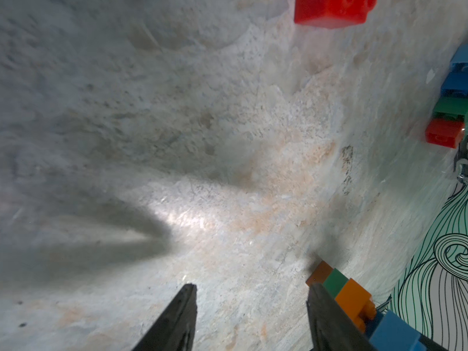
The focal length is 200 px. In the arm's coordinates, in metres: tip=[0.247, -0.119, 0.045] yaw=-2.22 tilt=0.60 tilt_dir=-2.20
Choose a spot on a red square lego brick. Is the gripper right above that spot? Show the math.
Red square lego brick: at (326, 13)
Spot straight below the gripper: (218, 242)
Offset right in the picture ~ 0.051 m
Offset up in the picture ~ 0.110 m
Picture right, in the arm's axes = (cos(yaw), sin(yaw)) = (cos(-2.22), sin(-2.22)) = (-0.605, -0.797)
Picture up, in the arm's axes = (-sin(yaw), cos(yaw)) = (0.797, -0.605)
Move = offset right * picture right + offset up * picture up = 0.051 * (-0.605, -0.797) + 0.110 * (0.797, -0.605) = (0.057, -0.107) m
Goal = tip + move = (0.247, -0.119) + (0.057, -0.107) = (0.304, -0.226) m
Length of the move = sqrt(0.057**2 + (-0.107)**2) = 0.121 m
Lined up (within 0.02 m)? 0.121 >= 0.02, so no
